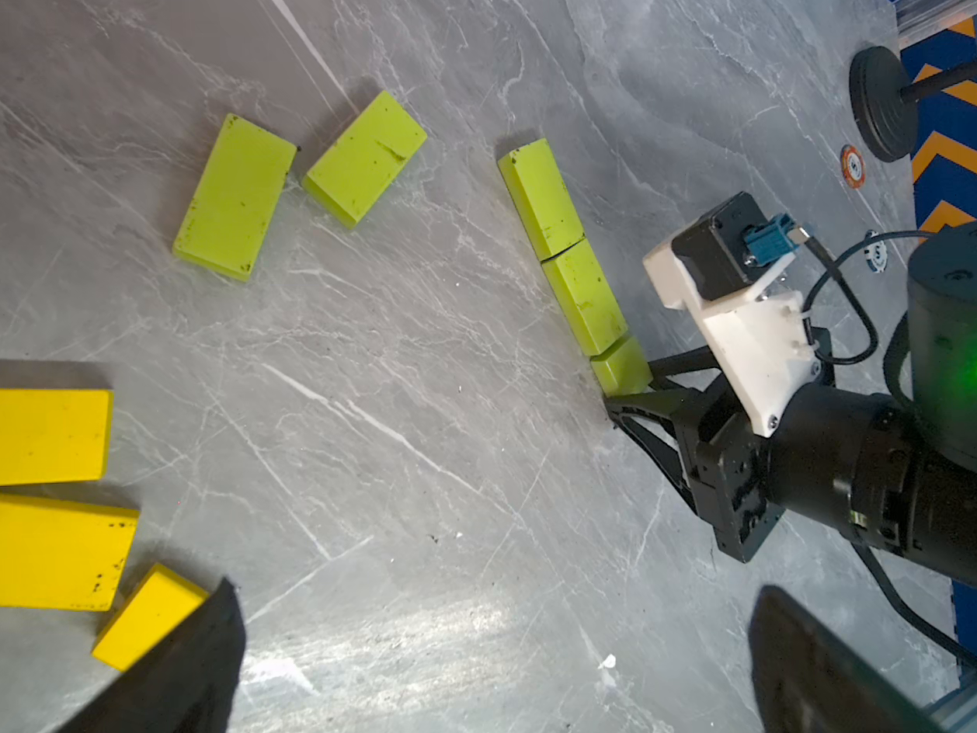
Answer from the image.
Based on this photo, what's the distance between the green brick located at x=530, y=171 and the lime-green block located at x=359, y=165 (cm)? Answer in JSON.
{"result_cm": 9.8}

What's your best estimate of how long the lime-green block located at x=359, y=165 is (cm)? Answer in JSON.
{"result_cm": 6.2}

